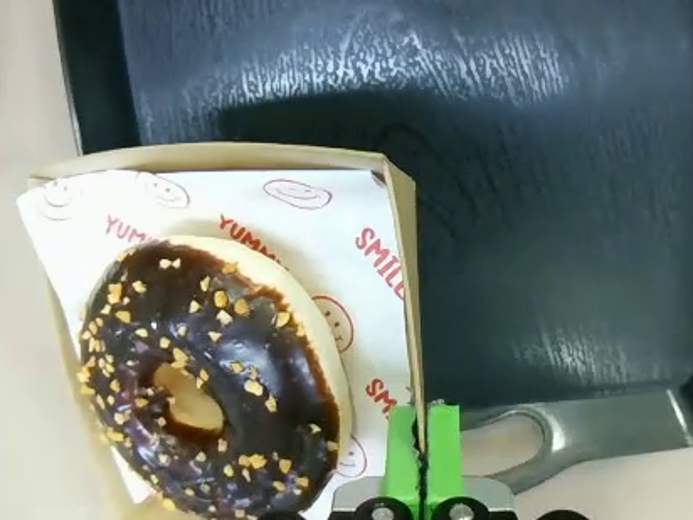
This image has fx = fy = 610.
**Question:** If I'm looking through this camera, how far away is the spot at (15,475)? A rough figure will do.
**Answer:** around 37 centimeters

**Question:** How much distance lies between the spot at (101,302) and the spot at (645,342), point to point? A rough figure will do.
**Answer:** around 23 centimeters

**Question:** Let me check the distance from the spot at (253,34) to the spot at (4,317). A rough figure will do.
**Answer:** around 22 centimeters

